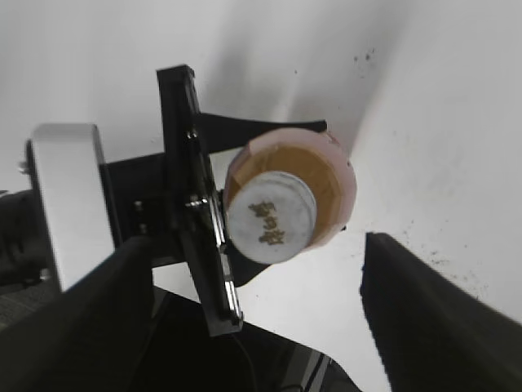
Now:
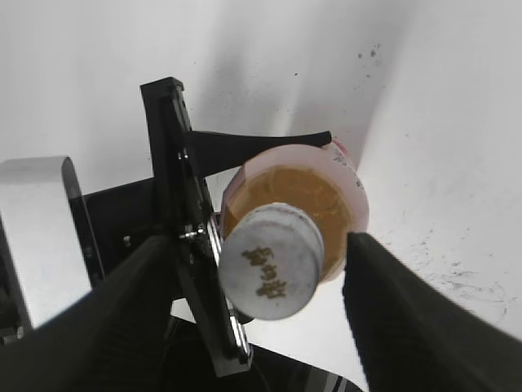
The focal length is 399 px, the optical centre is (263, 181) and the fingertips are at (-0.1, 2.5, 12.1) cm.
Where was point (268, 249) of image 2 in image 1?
[271, 203]
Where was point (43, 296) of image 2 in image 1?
[71, 242]
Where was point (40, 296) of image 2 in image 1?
[68, 241]
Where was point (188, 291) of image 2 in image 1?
[190, 255]
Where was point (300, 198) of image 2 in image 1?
[298, 170]
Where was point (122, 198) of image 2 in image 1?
[137, 168]
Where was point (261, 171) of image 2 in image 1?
[264, 147]
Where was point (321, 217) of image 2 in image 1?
[316, 187]
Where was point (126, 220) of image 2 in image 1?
[139, 188]
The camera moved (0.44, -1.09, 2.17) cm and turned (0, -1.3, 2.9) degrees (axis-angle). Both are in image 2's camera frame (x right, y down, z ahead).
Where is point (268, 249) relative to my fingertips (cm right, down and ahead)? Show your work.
In image 1: (271, 203)
Lens distortion: small
Corrected for the turn = (271, 203) rotated by (0, 1.3, -2.9) degrees = (281, 202)
Shift in y = 202 - 249 = -47 px
Pixels from centre = 202 - 181 = 21 px
Depth = (focal length · move down - pixels from centre · move ahead) / shift = (399 · (-1.09) - 21 · 2.17) / (-47) = (-434.91 - 45.57) / (-47) = -480.48 / (-47) = 10.2 cm
Right of the camera = (x - centre x) · depth / focal length = (268 - 263) · 10.2 / 399 = 0.1 cm
Down from the camera = (y - centre y) · depth / focal length = (249 - 181) · 10.2 / 399 = 1.7 cm
Offset = (right, down, depth) - fingertips = (0.1, 1.7, 10.2) - (-0.1, 2.5, 12.1) = (0.2, -0.8, -1.9) cm
Between the fingers? maybe
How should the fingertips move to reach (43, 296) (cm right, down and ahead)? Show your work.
In image 1: (71, 242)
Lens distortion: small
Corrected for the turn = (71, 242) rotated by (0, 1.3, -2.9) degrees = (85, 251)
Shift in y = 251 - 296 = -45 px
Pixels from centre = 251 - 181 = 70 px
Depth = (focal length · move down - pixels from centre · move ahead) / shift = (399 · (-1.09) - 70 · 2.17) / (-45) = (-434.91 - 151.9) / (-45) = -586.81 / (-45) = 13.0 cm
Right of the camera = (x - centre x) · depth / focal length = (43 - 263) · 13.0 / 399 = -7.2 cm
Down from the camera = (y - centre y) · depth / focal length = (296 - 181) · 13.0 / 399 = 3.7 cm
Offset = (right, down, depth) - fingertips = (-7.2, 3.7, 13.0) - (-0.1, 2.5, 12.1) = (-7.1, 1.2, 0.9) cm
Between the fingers? no
